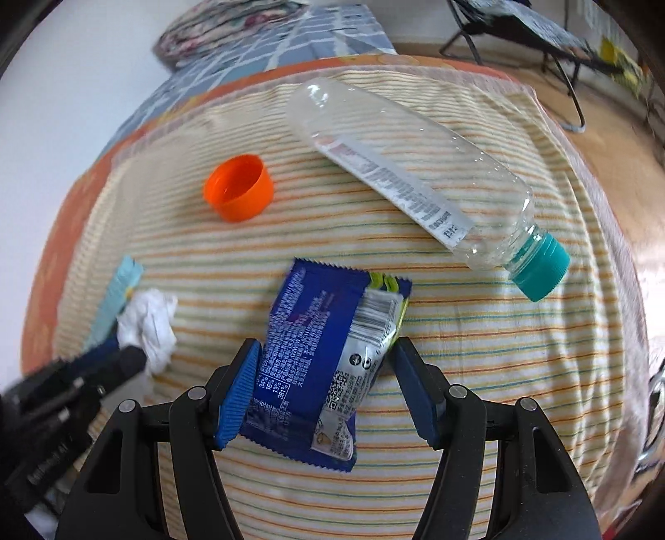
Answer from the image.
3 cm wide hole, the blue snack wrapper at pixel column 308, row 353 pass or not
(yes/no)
no
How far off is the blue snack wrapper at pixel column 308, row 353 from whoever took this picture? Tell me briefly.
About 10.6 cm.
